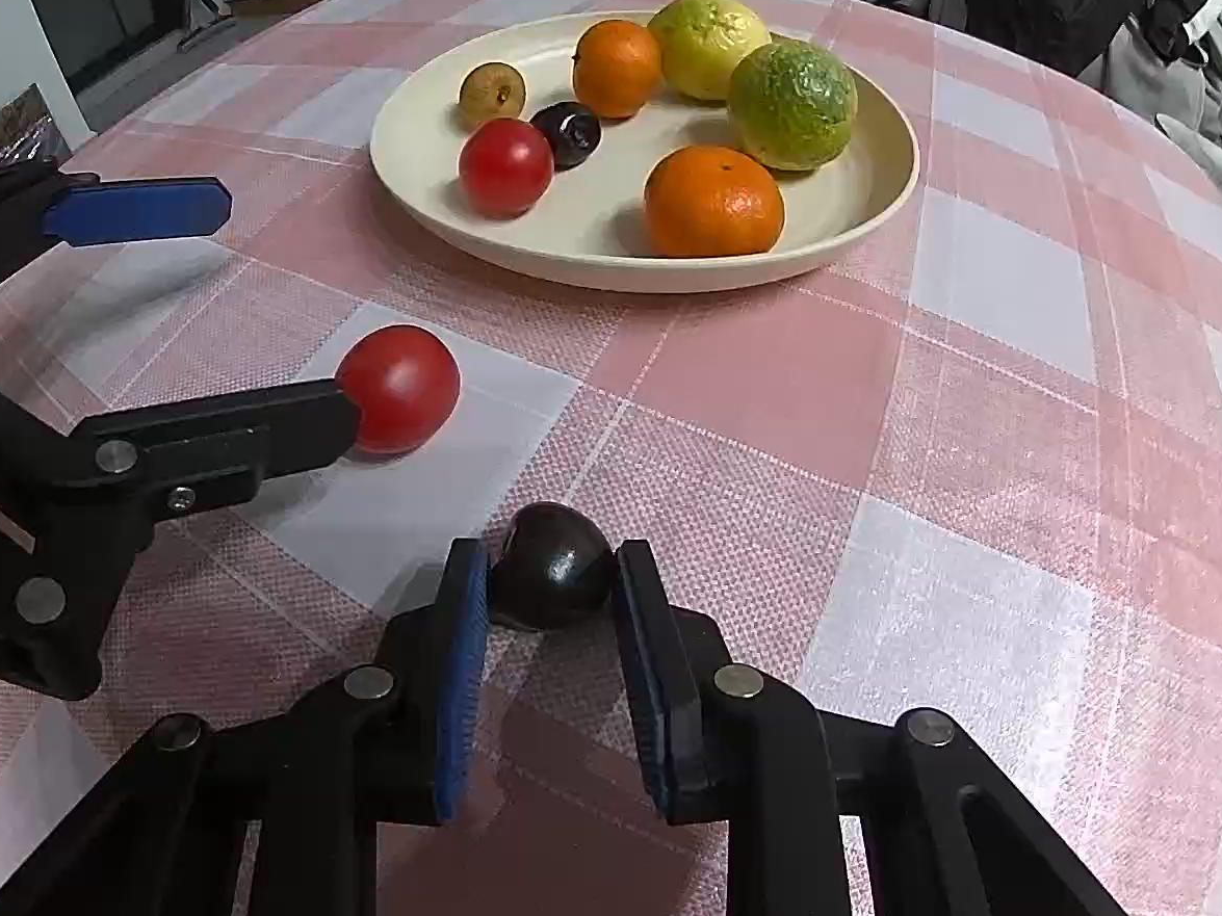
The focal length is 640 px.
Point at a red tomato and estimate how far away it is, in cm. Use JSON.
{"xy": [399, 375], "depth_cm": 13.9}
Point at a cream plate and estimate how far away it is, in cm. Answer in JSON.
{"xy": [583, 234], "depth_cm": 19.6}
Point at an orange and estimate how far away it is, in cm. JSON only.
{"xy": [711, 202], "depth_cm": 15.9}
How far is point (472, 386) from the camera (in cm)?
16.8
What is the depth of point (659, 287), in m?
0.160
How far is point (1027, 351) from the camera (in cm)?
15.8
